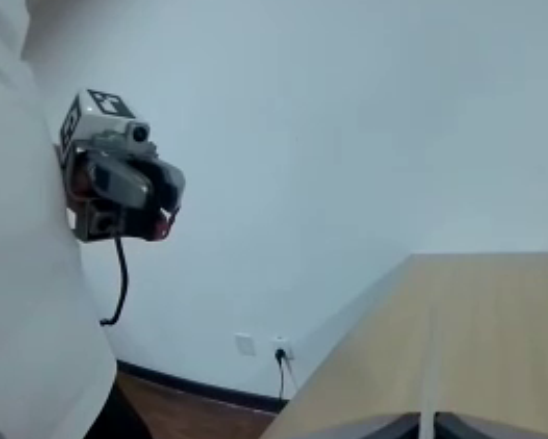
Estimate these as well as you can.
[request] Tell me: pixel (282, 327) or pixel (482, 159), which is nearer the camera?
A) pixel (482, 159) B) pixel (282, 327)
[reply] A
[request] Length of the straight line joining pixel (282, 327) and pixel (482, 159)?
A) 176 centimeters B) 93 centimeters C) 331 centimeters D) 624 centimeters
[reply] B
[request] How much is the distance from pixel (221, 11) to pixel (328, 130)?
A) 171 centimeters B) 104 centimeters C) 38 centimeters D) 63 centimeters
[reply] D
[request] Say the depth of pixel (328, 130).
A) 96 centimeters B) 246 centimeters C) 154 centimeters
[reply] A
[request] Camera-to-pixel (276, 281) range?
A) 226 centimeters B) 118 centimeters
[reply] B
